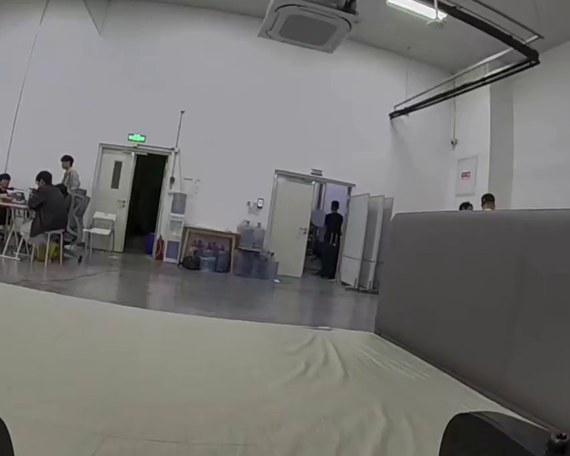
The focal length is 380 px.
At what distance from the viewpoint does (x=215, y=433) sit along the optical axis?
0.580m

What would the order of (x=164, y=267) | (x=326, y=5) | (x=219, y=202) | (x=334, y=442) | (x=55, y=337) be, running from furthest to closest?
(x=219, y=202) > (x=164, y=267) > (x=326, y=5) > (x=55, y=337) > (x=334, y=442)

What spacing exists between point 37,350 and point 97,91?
721.7 centimetres

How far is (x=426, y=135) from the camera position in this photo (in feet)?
27.380

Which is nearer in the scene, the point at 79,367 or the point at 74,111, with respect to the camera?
the point at 79,367

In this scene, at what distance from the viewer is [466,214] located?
3.633ft

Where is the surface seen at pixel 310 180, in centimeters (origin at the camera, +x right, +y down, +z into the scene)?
(52.5, -95.7, 766.8)

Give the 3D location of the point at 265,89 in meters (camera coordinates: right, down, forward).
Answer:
(-0.337, -2.828, 7.377)

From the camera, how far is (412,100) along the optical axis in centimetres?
826.3

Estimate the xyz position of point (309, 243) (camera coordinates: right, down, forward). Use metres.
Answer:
(0.537, 0.328, 8.166)

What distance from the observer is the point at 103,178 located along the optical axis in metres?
6.653

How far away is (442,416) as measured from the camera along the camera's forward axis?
2.487ft

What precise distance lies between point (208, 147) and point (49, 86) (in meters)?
3.569

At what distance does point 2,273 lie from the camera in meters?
3.262

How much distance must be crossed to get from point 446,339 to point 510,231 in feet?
1.298

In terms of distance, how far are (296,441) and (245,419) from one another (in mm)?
111

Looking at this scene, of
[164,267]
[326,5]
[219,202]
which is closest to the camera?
[326,5]

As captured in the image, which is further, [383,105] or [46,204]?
[383,105]

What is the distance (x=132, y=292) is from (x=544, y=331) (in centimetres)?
387.5

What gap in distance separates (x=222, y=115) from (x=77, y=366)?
22.924ft

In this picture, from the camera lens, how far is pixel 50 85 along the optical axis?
623.2 centimetres

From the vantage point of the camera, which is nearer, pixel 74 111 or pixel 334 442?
pixel 334 442

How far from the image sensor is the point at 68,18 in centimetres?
625.3
